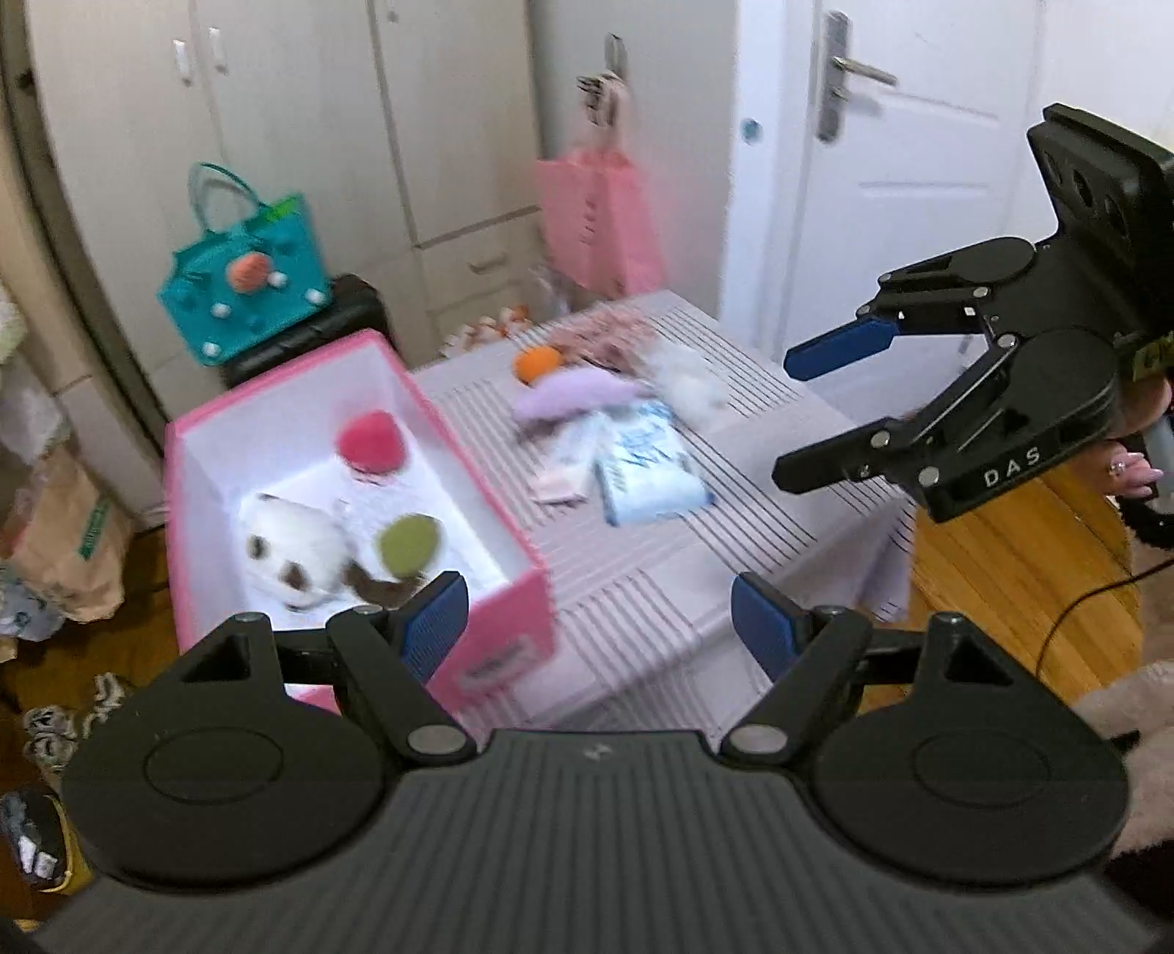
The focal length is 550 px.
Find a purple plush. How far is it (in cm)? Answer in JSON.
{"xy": [560, 395], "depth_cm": 44.3}
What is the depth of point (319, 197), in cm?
94.3
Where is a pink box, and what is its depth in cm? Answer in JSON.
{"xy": [266, 435], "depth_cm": 41.6}
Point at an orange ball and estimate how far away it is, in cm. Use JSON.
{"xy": [548, 356], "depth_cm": 52.2}
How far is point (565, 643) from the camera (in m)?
0.35
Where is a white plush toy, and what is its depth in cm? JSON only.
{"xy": [299, 558], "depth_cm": 33.1}
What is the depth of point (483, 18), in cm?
88.0
